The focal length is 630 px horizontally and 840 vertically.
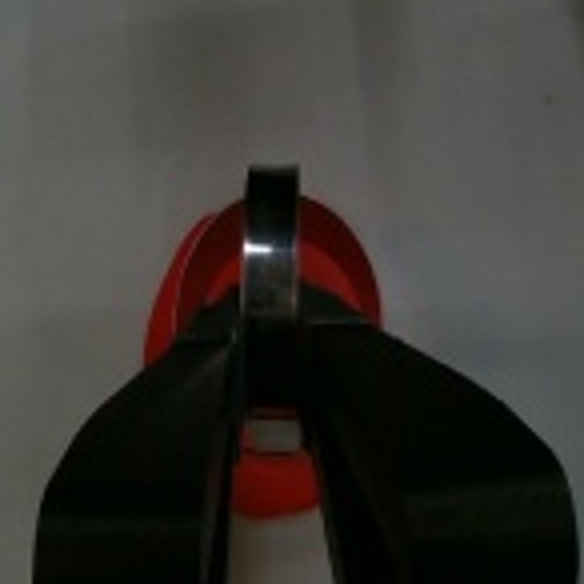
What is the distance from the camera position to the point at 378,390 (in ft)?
0.308

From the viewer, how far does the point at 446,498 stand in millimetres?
75

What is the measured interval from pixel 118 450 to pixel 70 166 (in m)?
0.184

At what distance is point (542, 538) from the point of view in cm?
7.5

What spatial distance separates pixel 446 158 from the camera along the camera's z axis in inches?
9.17

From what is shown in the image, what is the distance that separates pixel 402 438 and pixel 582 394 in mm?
153

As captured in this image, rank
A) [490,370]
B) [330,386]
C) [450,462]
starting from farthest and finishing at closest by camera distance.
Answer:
[490,370]
[330,386]
[450,462]

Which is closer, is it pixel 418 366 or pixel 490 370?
pixel 418 366

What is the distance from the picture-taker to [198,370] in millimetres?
100

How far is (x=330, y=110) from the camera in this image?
0.240 meters

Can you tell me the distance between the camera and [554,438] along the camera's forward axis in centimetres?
21.1

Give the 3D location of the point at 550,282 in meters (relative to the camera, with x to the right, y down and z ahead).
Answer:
(0.087, -0.003, 0.221)

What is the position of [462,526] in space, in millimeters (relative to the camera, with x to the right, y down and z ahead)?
(19, 20, 74)

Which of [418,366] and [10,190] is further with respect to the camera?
[10,190]

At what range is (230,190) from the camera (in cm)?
23.6

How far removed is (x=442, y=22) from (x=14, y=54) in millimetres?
178

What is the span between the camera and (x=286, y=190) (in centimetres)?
11.1

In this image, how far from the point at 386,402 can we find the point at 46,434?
16.8cm

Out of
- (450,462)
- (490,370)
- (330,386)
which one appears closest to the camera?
(450,462)

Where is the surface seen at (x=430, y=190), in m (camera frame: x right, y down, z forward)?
(0.049, -0.028, 0.231)

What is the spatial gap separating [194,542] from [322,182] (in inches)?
6.78

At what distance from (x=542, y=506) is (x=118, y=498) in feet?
0.159
